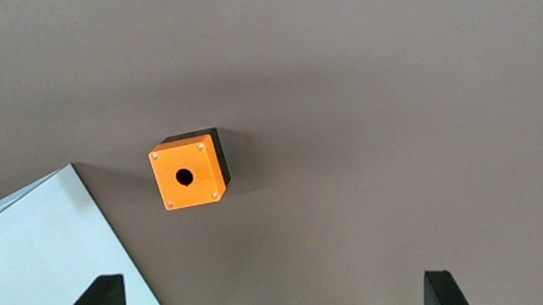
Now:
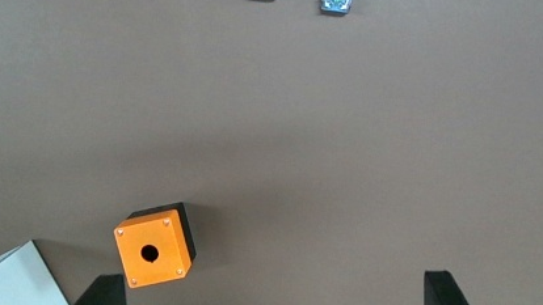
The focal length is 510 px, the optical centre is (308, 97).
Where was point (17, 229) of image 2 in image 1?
[57, 153]
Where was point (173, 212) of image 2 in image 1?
[207, 137]
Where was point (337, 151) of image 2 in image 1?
[374, 76]
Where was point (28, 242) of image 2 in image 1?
[67, 166]
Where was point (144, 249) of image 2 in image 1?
[179, 173]
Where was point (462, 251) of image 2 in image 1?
[501, 180]
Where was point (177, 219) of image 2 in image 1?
[211, 144]
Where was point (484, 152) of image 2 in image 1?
[530, 78]
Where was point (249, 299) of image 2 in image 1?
[284, 223]
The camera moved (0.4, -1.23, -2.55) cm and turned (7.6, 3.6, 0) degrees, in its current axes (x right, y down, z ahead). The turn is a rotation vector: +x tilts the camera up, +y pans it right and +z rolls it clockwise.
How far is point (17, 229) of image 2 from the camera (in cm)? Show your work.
In image 1: (57, 153)
Lens distortion: small
Corrected for the turn = (57, 153) rotated by (-7.6, -3.6, 0) degrees = (9, 226)
Disparity in x = 9 - 17 = -8 px, too small to triangulate
Depth ≈ 67.4 cm
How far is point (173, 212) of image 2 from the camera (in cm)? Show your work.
In image 1: (207, 137)
Lens distortion: small
Corrected for the turn = (207, 137) rotated by (-7.6, -3.6, 0) degrees = (171, 207)
Disparity in y = 207 - 212 = -5 px, too small to triangulate
Depth ≈ 63.3 cm
